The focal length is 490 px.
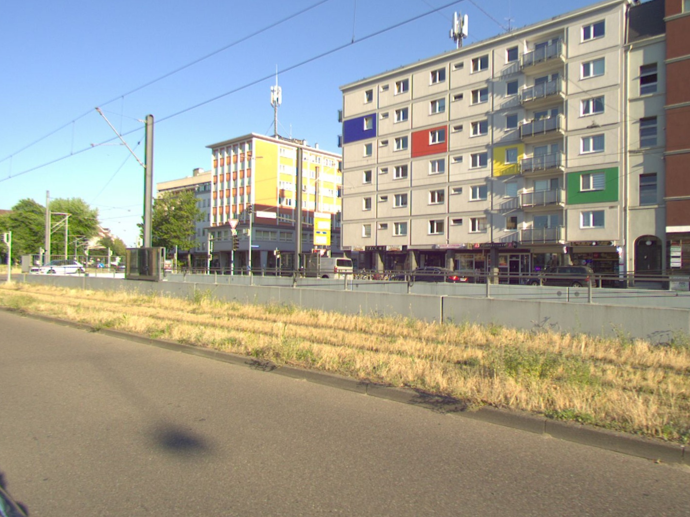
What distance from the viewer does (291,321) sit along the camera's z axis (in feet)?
38.4

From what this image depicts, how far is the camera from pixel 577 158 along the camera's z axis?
36.2 meters

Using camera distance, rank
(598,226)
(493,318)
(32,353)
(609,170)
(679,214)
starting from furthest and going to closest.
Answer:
(598,226), (609,170), (679,214), (493,318), (32,353)

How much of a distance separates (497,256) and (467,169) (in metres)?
8.07

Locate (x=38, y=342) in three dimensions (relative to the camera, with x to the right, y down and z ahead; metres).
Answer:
(-5.61, 1.50, 9.45)

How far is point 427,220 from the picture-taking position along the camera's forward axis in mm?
45912

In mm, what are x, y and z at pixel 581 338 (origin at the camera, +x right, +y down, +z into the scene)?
(4065, 1341, 8129)

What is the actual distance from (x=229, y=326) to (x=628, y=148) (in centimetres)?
3394

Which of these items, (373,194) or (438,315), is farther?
(373,194)

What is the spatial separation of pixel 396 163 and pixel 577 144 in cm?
1784

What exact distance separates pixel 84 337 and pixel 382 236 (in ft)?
135

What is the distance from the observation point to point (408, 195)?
4770 centimetres

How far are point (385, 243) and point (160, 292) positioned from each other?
3289 centimetres

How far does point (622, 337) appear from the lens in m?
7.88

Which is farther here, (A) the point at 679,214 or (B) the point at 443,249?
(B) the point at 443,249

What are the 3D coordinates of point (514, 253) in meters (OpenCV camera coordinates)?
(15.08, -0.42, 42.45)

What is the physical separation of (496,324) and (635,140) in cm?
3156

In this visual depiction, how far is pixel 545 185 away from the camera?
38747 mm

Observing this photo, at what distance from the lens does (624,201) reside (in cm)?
3412

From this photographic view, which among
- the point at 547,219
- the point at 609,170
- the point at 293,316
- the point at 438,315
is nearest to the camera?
the point at 438,315

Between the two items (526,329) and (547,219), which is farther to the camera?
(547,219)

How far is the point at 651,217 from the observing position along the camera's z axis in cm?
3271

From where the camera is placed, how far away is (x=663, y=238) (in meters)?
32.2
